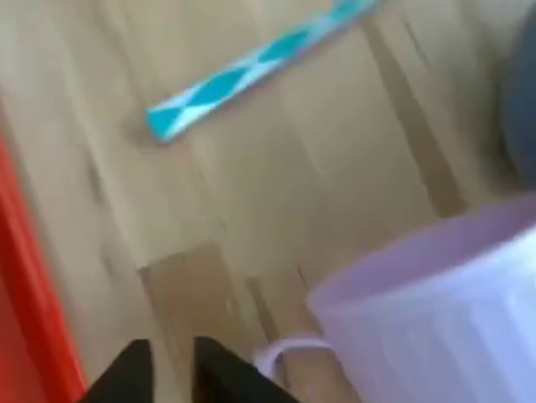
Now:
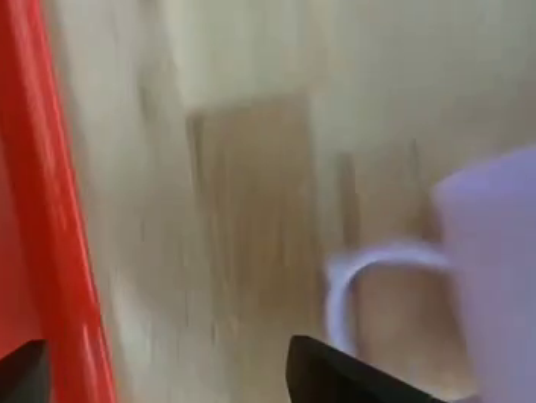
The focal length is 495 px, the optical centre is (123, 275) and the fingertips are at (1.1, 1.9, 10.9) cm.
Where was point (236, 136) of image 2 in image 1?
[174, 275]
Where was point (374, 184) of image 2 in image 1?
[276, 295]
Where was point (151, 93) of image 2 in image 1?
[111, 260]
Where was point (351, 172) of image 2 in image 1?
[258, 289]
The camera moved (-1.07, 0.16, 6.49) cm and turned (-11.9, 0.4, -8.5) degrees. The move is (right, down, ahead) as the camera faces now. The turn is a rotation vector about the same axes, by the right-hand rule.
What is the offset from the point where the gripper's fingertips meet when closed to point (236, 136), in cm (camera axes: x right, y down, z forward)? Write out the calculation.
Same point in image 1: (174, 275)
Lens distortion: small
Without the rotation = (174, 275) rotated by (11.9, -0.4, 8.5) degrees = (179, 179)
Parallax in x = 179 - 236 = -57 px
Pixels from centre = 179 - 123 = 56 px
Depth = (focal length × move right - pixels from centre × move ahead) / parallax = (495 × (-1.07) - 56 × 6.49) / (-57) = (-529.65 - 363.44) / (-57) = -893.09 / (-57) = 15.7 cm
Right of the camera = (x - centre x) × depth / focal length = (236 - 123) × 15.7 / 495 = 3.6 cm
Down from the camera = (y - centre y) × depth / focal length = (136 - 275) × 15.7 / 495 = -4.4 cm
From the fingertips = (right, down, depth) - fingertips = (3.6, -4.4, 15.7) - (1.1, 1.9, 10.9) = (2.5, -6.3, 4.8) cm
Would closing now pinch that exact spot? no
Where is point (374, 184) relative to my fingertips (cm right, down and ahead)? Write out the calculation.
Same point in image 1: (276, 295)
Lens distortion: small
Without the rotation = (276, 295) rotated by (11.9, -0.4, 8.5) degrees = (277, 214)
Parallax in x = 277 - 374 = -97 px
Pixels from centre = 277 - 123 = 154 px
Depth = (focal length × move right - pixels from centre × move ahead) / parallax = (495 × (-1.07) - 154 × 6.49) / (-97) = (-529.65 - 999.46) / (-97) = -1529.11 / (-97) = 15.8 cm
Right of the camera = (x - centre x) × depth / focal length = (374 - 123) × 15.8 / 495 = 8.0 cm
Down from the camera = (y - centre y) × depth / focal length = (184 - 275) × 15.8 / 495 = -2.9 cm
From the fingertips = (right, down, depth) - fingertips = (8.0, -2.9, 15.8) - (1.1, 1.9, 10.9) = (6.9, -4.8, 4.9) cm
Would closing now pinch that exact spot? no
